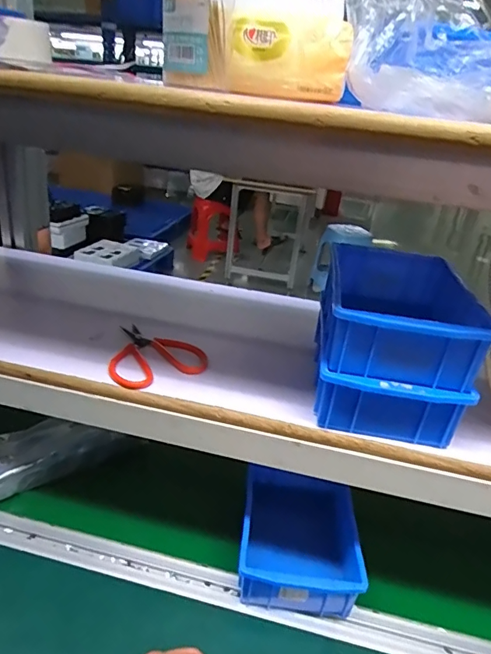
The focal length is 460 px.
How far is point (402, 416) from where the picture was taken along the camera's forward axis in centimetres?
41.2

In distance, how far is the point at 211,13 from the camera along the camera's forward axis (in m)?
0.291

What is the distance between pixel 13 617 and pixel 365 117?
0.550 metres

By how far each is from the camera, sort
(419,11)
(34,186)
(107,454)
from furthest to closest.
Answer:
(34,186), (107,454), (419,11)

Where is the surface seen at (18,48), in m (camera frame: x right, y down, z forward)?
(-0.242, -0.296, 0.493)

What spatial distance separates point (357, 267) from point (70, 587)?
1.574 feet

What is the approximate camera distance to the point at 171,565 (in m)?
0.540

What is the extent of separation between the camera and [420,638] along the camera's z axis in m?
0.498

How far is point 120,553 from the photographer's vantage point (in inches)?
21.60

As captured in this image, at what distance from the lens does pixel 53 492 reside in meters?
0.615

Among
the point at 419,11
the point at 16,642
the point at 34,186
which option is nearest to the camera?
the point at 419,11

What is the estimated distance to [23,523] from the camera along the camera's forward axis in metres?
0.570

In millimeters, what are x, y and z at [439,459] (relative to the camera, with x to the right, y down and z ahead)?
(174, 120, 420)

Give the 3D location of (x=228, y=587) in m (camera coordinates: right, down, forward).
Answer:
(-0.020, 0.297, 0.527)

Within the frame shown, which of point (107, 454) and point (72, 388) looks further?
point (107, 454)

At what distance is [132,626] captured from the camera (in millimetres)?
474

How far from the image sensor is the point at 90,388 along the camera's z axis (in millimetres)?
454

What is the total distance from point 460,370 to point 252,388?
23.4 centimetres

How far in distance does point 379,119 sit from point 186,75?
0.129m

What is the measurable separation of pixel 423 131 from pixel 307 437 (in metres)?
0.274

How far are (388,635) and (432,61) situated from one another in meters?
0.548

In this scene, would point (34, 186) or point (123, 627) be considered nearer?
point (123, 627)

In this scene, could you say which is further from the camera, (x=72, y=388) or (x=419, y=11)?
(x=72, y=388)
